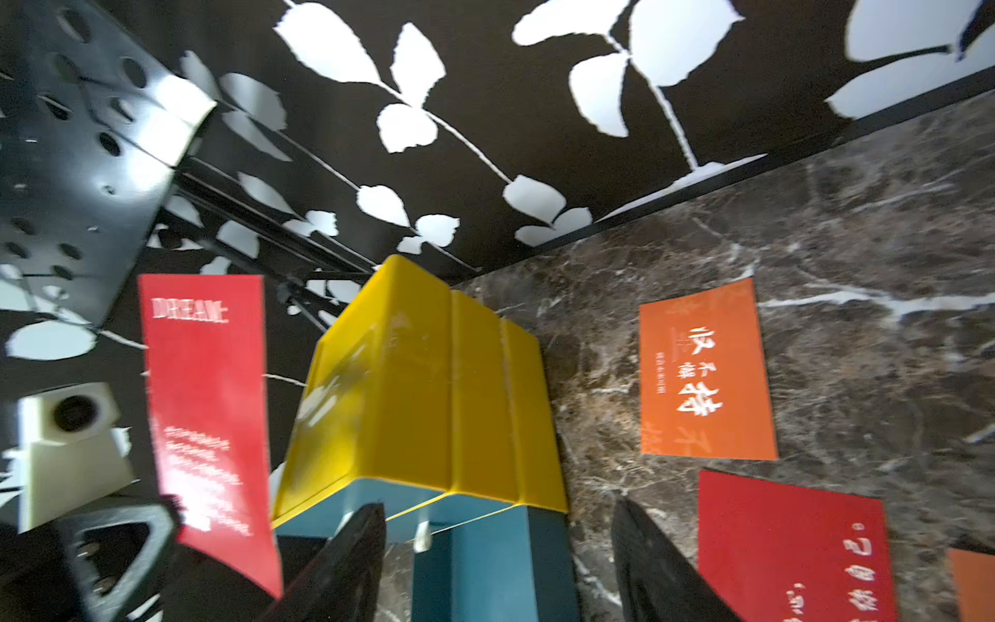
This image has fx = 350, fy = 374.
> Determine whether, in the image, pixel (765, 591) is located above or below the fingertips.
below
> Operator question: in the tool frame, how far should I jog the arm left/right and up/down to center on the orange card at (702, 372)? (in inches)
7.3 in right and 3.5 in down
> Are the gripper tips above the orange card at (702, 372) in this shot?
no
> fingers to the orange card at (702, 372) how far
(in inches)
about 11.2 in
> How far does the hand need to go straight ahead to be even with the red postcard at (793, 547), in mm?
about 80 mm
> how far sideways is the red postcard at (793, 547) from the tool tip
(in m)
0.195 m right
